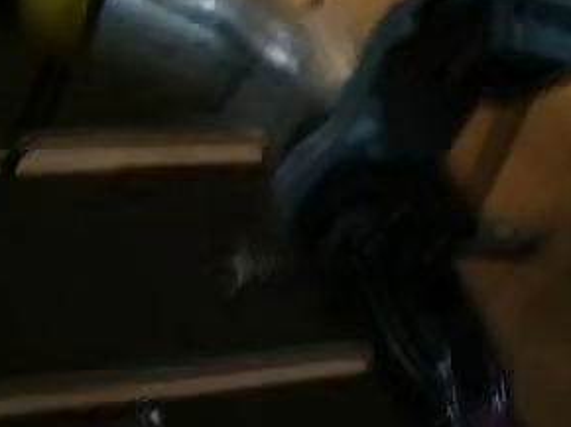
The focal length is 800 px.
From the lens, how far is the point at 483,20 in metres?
0.221

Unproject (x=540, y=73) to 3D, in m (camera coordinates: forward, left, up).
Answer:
(0.228, -0.074, 0.040)

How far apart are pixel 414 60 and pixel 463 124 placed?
1.14 inches

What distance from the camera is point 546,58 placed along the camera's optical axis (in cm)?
22.3

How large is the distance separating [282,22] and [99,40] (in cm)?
7.2

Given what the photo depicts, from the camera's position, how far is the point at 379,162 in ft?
0.856

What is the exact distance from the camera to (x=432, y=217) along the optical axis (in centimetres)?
26.2

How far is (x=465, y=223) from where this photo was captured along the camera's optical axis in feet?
0.877

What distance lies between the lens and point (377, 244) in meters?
0.264

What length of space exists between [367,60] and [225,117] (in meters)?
0.092

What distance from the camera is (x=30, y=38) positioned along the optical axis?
322mm

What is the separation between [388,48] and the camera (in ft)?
0.807

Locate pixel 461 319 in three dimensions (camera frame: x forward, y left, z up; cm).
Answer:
(25.9, -5.9, -3.6)

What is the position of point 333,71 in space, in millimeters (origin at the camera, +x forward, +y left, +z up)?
(316, -19, 56)

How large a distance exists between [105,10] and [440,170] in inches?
5.68

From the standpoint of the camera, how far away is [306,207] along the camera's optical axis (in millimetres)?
273
